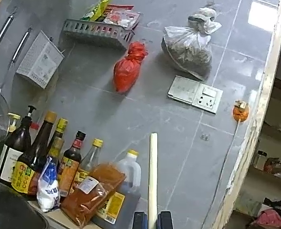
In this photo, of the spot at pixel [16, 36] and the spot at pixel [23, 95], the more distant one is the spot at pixel [23, 95].
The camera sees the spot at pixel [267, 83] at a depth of 78.8cm.
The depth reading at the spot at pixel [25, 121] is 71.8cm.
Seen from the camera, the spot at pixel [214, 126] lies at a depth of 77.8cm.
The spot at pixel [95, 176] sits 71.1cm from the camera.
